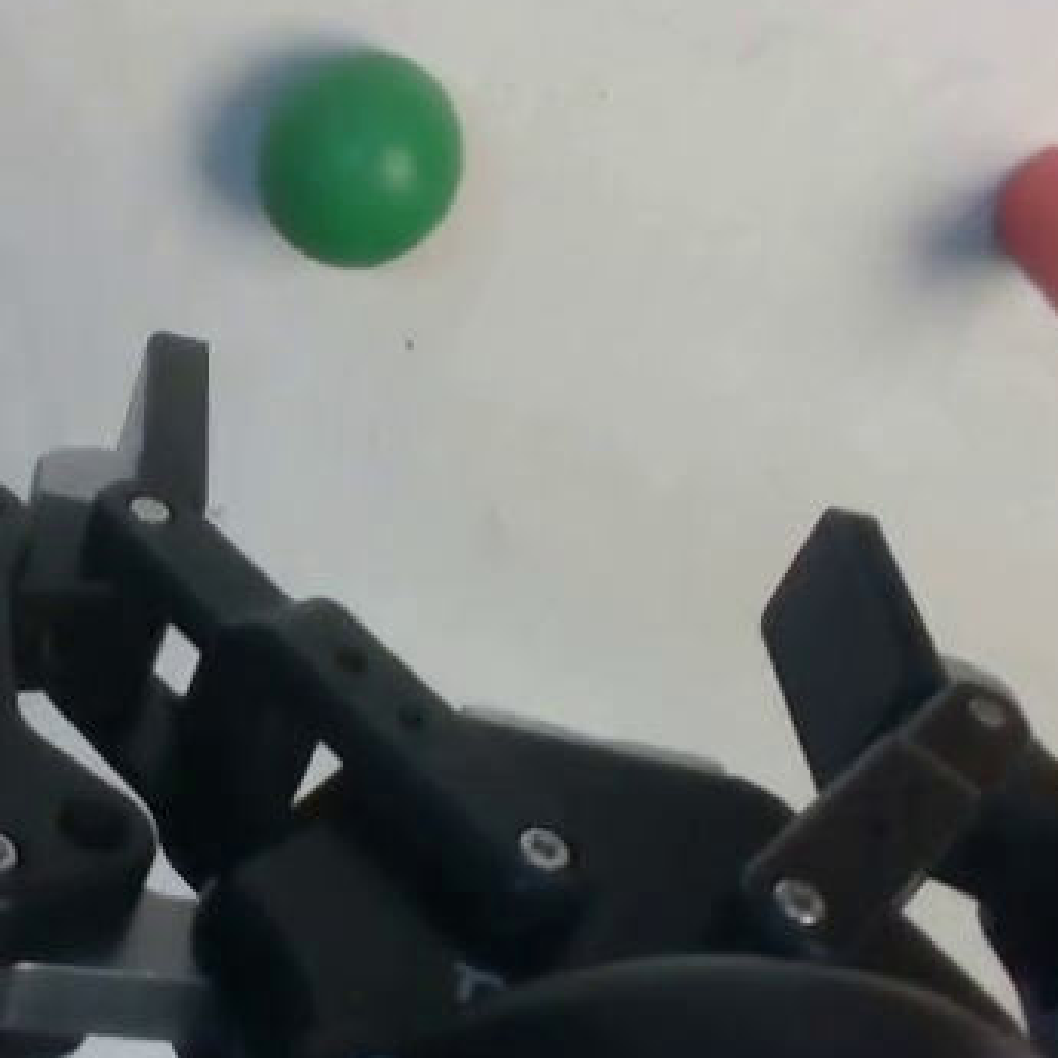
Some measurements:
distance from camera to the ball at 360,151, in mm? 377 mm
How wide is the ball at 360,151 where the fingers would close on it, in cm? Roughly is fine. 4 cm
